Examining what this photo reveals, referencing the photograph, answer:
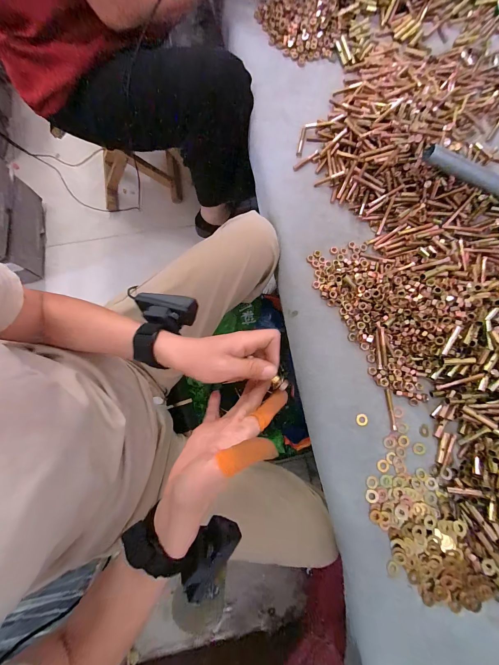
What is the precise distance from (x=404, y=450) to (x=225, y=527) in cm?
26.5

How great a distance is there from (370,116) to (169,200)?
68.2 cm

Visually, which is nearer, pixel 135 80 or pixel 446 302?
pixel 446 302

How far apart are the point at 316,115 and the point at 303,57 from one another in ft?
0.485

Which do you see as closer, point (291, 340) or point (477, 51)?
point (291, 340)

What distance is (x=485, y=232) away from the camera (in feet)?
1.459

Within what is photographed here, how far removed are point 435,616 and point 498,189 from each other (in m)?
0.606

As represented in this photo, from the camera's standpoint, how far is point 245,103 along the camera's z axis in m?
0.513

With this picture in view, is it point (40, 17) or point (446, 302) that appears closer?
point (446, 302)

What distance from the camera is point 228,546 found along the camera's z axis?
0.854ft

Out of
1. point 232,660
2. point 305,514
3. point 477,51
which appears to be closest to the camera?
point 305,514

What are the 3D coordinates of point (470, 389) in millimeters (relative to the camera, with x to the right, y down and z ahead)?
(306, 79, 370)

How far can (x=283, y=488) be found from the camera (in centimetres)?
43.8

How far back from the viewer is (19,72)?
0.515 m

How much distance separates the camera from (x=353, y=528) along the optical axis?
35.9 cm

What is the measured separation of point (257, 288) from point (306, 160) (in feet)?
0.786

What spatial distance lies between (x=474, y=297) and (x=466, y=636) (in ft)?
1.390

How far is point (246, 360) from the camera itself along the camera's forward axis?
0.285 meters

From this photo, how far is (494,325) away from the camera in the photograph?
38.0 centimetres

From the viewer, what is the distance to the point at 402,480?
36.8 centimetres

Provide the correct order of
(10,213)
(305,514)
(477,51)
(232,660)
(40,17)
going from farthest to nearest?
1. (10,213)
2. (232,660)
3. (477,51)
4. (40,17)
5. (305,514)

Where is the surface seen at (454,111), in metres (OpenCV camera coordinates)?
(0.367, -0.395, 0.478)

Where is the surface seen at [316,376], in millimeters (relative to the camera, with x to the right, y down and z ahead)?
(100, 67, 401)
